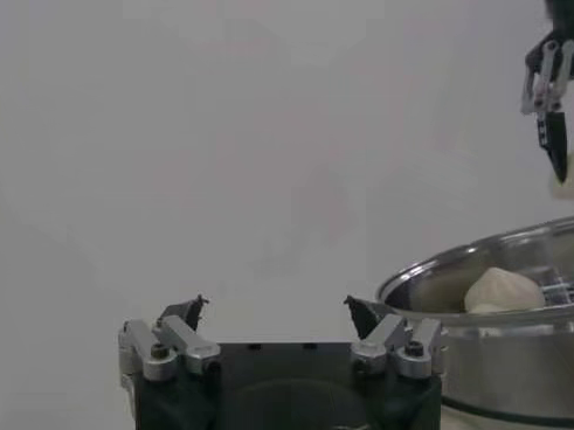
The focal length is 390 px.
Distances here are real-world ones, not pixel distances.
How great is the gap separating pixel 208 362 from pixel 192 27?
0.62 metres

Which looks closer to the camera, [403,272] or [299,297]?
[403,272]

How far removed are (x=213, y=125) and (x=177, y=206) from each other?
0.14m

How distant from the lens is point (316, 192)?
0.65 meters

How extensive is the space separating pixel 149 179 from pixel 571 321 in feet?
1.80

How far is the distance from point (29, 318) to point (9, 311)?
0.106 ft

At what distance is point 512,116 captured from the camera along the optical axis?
2.292ft

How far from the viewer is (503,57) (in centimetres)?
70.5

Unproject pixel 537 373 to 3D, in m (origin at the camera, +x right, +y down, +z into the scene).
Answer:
(0.150, 0.095, 0.242)

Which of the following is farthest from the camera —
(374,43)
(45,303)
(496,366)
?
(374,43)

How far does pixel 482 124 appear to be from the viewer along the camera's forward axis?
2.269 feet

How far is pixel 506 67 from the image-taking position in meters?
0.70

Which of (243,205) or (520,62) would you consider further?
(520,62)

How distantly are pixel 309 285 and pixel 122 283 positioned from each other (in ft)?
0.99

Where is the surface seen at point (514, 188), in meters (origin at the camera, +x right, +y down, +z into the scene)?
(0.389, -0.045, 0.690)

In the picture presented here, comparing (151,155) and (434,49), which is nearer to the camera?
(151,155)

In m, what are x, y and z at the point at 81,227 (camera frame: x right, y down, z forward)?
(-0.328, 0.020, 0.585)

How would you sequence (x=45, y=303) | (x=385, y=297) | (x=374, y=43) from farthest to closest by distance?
(x=374, y=43)
(x=45, y=303)
(x=385, y=297)

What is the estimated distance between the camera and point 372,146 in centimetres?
66.6

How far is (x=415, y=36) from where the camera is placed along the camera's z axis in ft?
2.26

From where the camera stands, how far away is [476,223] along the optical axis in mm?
678

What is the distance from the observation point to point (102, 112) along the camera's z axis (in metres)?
0.60

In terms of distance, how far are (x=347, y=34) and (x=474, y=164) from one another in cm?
31.1
